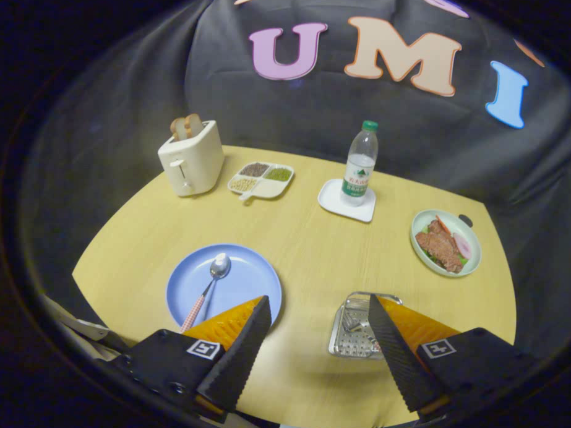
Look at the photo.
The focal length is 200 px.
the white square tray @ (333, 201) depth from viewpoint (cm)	48.7
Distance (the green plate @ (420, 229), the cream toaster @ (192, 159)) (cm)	58.4
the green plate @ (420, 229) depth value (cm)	39.8
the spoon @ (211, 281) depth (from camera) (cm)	33.3
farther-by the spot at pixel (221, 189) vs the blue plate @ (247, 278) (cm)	21.1
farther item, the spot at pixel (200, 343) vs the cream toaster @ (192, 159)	cream toaster @ (192, 159)
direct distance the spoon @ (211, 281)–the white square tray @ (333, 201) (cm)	34.5
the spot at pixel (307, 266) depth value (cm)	36.3
